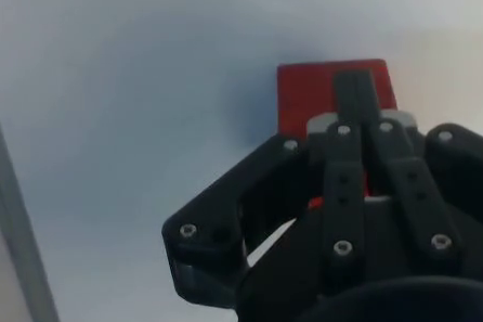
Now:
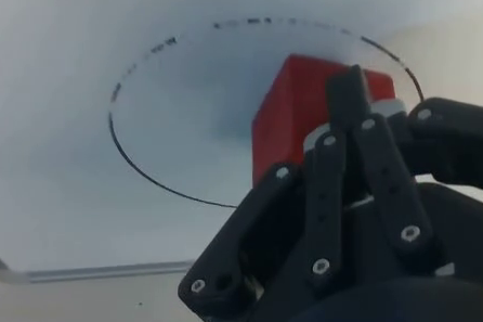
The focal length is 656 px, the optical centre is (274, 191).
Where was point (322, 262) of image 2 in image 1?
moved
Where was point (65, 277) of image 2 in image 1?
out of view
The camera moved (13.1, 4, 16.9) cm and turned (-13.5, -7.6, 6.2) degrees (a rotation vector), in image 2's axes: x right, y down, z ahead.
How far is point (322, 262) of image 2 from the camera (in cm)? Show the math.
Same point in image 1: it moved, so can't triangulate
Estimated depth ~ 14.4 cm
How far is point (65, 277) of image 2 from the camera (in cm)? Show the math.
Same point in image 1: out of view, so can't triangulate
Estimated depth ~ 47.8 cm
